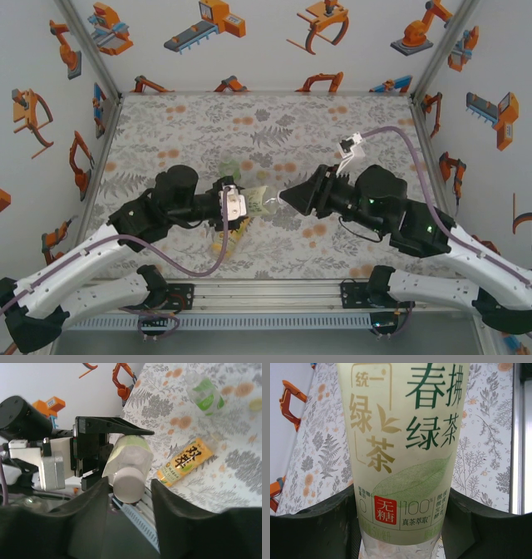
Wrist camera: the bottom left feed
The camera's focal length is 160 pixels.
In this image, the depth of the short green-tinted bottle seen at (204, 396) is roughly 386 mm.
The vector from the short green-tinted bottle seen at (204, 396) to the white cap seen at (127, 484) has a length of 351 mm.
The true width of the white cap seen at (127, 484) is 28 mm.
Looking through the camera, the white cap seen at (127, 484) is about 142 mm away.
From the viewpoint of this photo, the amber bottle seen at (186, 462) is 426 mm away.
